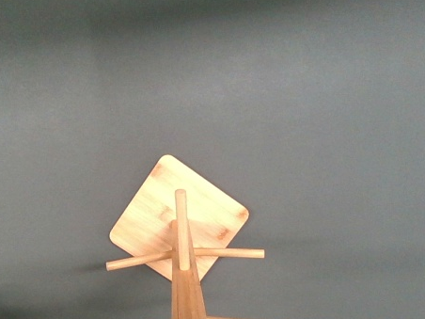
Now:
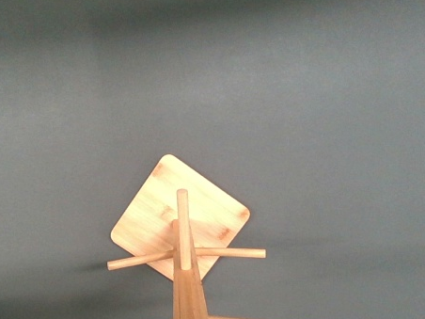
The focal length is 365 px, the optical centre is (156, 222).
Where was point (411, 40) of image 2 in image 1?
[409, 41]
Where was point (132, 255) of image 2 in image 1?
[131, 255]
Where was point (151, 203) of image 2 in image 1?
[150, 204]
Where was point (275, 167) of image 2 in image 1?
[273, 168]
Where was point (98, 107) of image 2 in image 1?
[97, 108]
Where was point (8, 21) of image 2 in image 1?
[7, 21]
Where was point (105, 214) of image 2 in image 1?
[104, 214]
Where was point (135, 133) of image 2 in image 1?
[134, 133]
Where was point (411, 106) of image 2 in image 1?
[410, 106]
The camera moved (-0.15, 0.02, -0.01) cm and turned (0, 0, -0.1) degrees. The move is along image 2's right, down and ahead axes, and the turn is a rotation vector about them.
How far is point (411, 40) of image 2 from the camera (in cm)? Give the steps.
Match in image 1: (409, 41)
Lens distortion: small
With the camera's turn undone = (409, 41) rotated by (0, 0, 0.1) degrees = (409, 41)
Parallax in x = 409 − 411 = -2 px, too small to triangulate
Estimated depth ≈ 50.4 cm
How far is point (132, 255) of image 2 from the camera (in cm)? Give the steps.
Match in image 1: (131, 255)
Lens distortion: small
With the camera's turn undone = (131, 255) rotated by (0, 0, 0.1) degrees = (131, 255)
Parallax in x = 131 − 132 = -1 px, too small to triangulate
Estimated depth ≈ 58.7 cm
